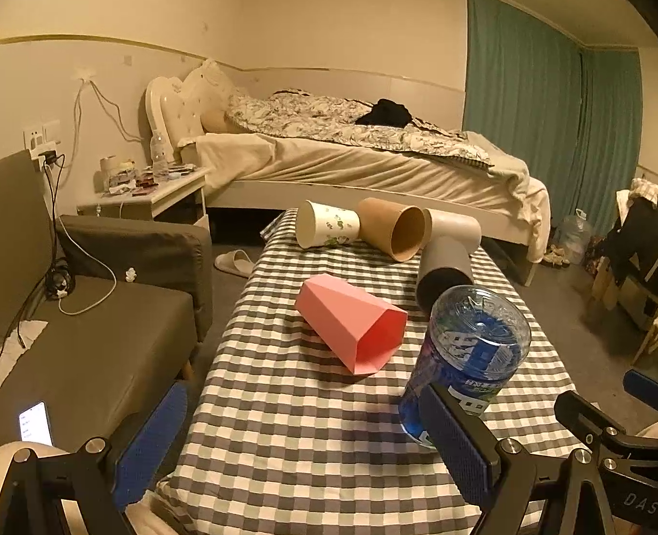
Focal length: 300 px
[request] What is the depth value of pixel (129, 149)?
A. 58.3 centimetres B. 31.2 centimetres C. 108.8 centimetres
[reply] C.
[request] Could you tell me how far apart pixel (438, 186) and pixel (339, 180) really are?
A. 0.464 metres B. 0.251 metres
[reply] A.
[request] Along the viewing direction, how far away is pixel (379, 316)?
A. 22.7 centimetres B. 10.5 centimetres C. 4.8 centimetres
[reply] A.
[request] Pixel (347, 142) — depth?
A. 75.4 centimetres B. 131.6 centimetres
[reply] B.
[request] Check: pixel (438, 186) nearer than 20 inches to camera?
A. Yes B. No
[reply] B.
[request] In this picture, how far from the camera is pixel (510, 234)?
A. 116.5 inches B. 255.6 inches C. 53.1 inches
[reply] C.
